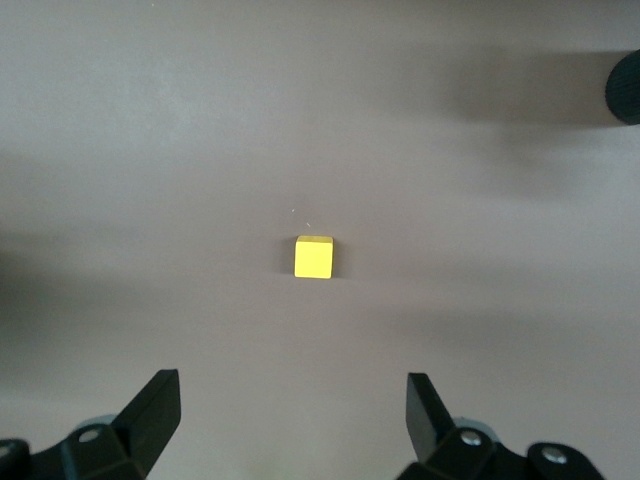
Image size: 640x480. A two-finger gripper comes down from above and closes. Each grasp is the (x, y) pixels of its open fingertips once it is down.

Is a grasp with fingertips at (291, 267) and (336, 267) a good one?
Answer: Yes

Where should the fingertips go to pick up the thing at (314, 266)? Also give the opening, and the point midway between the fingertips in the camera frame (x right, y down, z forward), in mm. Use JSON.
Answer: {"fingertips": [[289, 253], [338, 256]], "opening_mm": 69, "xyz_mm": [-12, 19, 544]}

